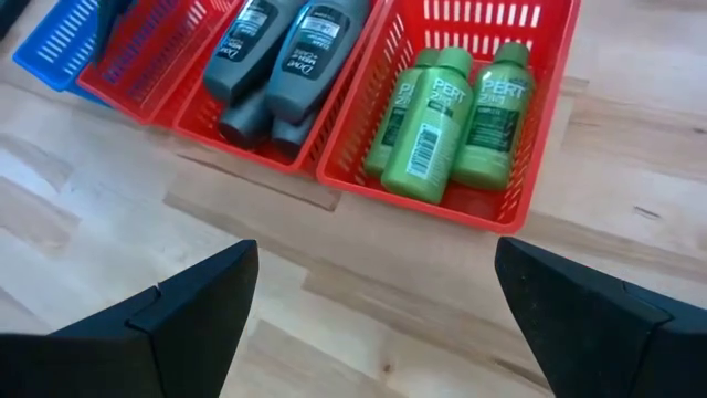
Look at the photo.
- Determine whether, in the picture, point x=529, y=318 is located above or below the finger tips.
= below
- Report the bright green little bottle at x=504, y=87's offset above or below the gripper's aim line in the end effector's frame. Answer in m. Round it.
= 0.04 up
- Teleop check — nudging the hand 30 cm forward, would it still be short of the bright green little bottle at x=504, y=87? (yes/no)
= no
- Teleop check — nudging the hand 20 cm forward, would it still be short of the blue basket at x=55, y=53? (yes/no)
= yes
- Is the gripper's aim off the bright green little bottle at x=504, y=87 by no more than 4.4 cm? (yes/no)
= no
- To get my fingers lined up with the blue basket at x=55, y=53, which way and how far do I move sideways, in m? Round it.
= 0.32 left
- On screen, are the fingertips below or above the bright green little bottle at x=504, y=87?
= below
